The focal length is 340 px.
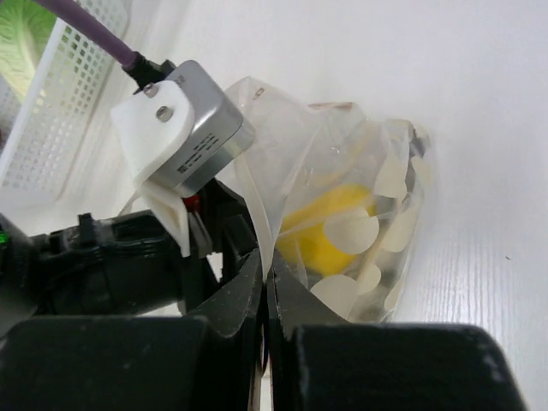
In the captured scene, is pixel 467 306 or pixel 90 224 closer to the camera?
pixel 90 224

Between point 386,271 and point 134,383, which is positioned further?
point 386,271

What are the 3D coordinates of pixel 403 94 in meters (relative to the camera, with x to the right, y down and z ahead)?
(0.128, -0.112, 0.328)

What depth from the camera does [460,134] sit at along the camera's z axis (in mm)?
307

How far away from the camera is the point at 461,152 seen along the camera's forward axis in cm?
30.4

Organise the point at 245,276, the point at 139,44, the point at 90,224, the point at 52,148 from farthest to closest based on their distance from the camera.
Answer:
the point at 139,44 → the point at 52,148 → the point at 90,224 → the point at 245,276

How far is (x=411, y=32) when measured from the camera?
335 millimetres

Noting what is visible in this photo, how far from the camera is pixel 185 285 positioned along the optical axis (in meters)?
0.172

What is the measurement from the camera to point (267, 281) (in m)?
0.105

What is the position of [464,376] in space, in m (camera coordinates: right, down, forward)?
(0.017, 0.015, 0.030)

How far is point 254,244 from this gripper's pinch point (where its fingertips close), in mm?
12

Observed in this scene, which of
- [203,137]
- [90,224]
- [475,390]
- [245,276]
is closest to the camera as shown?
[475,390]

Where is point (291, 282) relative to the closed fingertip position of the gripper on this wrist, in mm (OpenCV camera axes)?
(9, 2, -47)

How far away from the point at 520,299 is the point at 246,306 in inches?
11.37

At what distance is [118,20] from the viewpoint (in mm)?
427

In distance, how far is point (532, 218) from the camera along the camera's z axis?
0.281 metres

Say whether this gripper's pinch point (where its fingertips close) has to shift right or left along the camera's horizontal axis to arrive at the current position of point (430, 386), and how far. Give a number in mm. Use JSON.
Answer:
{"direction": "right", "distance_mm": 18}

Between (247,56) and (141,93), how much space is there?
0.950 ft

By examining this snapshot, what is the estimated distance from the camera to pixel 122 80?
1.440 feet

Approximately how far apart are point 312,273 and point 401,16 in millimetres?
280

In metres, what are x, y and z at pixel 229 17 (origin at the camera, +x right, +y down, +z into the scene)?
(-0.053, -0.232, 0.404)

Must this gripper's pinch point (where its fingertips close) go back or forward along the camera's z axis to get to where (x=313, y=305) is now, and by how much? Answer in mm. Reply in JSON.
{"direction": "back", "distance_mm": 63}

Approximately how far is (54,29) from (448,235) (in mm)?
435

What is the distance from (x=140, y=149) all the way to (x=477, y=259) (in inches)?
11.28

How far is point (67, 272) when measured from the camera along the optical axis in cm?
15.7

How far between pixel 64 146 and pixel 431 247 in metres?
0.435

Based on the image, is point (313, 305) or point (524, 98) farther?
point (524, 98)
